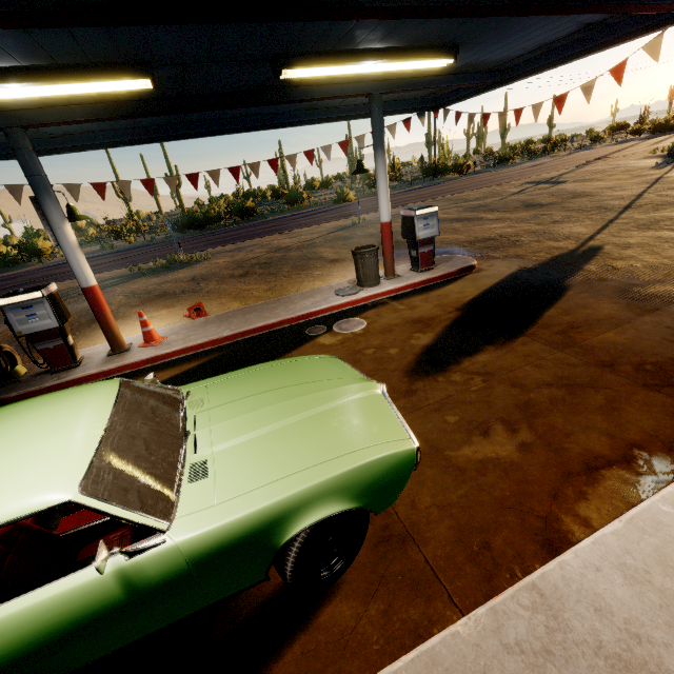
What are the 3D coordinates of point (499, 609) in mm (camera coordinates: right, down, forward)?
(1005, 1682, 2082)

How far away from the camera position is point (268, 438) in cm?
262

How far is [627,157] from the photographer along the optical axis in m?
24.2

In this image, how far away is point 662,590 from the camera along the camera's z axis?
6.72ft

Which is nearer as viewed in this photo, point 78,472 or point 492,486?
point 78,472

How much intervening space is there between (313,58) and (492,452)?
5571 mm

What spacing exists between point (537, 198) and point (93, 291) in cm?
1728

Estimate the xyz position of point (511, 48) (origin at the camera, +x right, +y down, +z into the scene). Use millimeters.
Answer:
(3162, -5225, 6113)

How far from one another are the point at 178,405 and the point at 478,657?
282 centimetres

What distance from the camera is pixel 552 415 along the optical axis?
12.5 feet

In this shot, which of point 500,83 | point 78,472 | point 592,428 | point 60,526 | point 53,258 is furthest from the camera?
point 53,258

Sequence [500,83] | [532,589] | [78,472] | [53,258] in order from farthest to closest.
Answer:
[53,258], [500,83], [532,589], [78,472]

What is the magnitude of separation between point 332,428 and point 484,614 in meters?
1.49

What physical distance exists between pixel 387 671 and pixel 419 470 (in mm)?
1646

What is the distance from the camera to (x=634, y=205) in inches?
466

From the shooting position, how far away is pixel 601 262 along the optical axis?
25.8 feet

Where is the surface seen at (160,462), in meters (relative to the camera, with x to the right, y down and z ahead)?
(-1.24, 0.88, 2.36)

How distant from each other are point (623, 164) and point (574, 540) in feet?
89.7

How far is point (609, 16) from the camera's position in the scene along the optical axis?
5223 millimetres

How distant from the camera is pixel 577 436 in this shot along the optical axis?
136 inches

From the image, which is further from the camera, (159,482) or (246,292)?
(246,292)

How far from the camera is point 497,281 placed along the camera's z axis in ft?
25.4

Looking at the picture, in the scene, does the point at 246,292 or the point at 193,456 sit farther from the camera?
the point at 246,292
